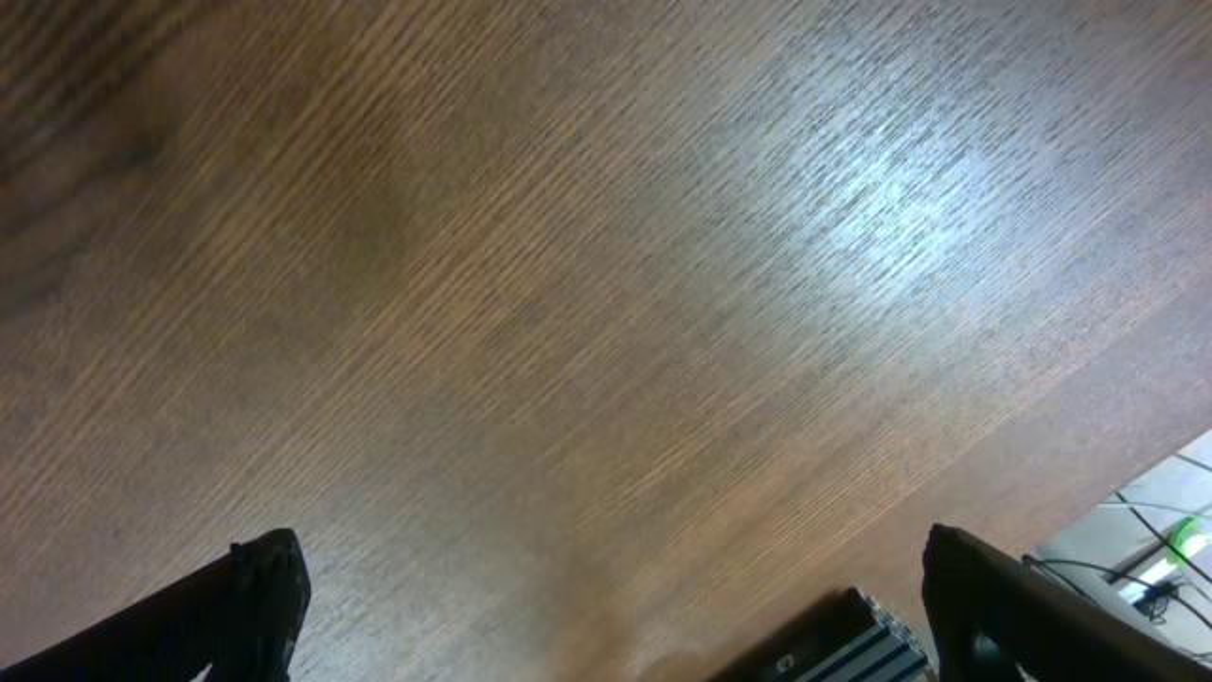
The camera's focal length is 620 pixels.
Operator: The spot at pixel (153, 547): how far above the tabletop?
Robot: 0.0 cm.
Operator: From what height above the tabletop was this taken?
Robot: 17.6 cm.
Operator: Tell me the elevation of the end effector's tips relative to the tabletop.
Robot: 11.2 cm.
